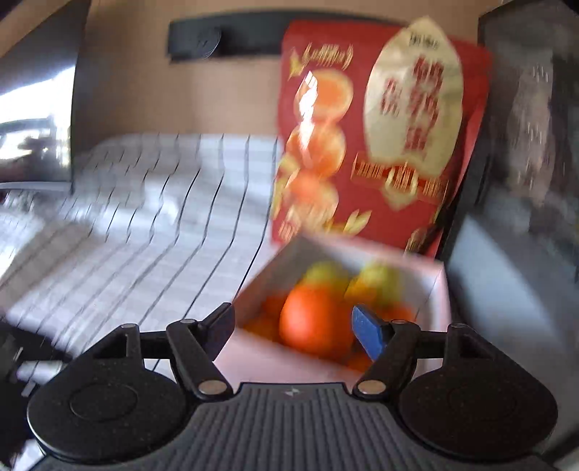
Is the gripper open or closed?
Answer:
Open
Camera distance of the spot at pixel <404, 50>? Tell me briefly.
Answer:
Around 9.2 inches.
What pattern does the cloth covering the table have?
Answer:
White with dark grid lines
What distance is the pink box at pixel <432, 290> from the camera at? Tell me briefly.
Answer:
I'd say 11.9 inches.
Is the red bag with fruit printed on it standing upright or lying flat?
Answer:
Standing upright
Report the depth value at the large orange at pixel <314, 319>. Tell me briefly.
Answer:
About 8.4 inches from the camera.
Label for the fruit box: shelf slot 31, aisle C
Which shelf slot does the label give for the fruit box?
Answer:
Slot 31
